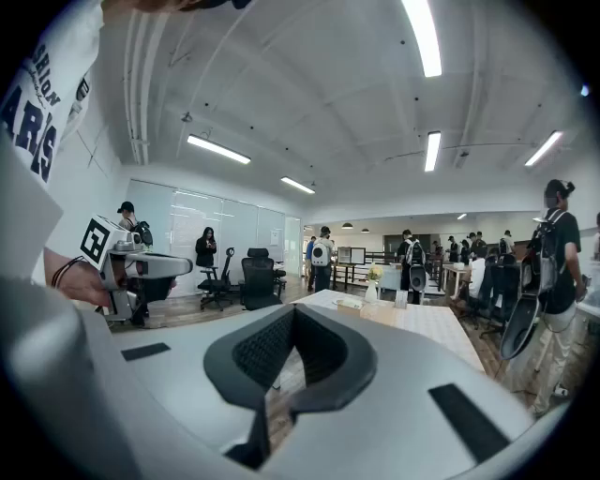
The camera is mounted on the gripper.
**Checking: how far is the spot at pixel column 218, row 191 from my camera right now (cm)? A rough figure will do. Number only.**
327

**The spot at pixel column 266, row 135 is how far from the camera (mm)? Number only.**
2827

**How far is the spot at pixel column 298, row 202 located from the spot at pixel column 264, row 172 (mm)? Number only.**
1702

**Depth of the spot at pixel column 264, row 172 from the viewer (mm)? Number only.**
4242

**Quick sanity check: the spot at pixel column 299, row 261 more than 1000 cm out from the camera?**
No.

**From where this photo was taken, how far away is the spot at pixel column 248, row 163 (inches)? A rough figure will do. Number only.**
147

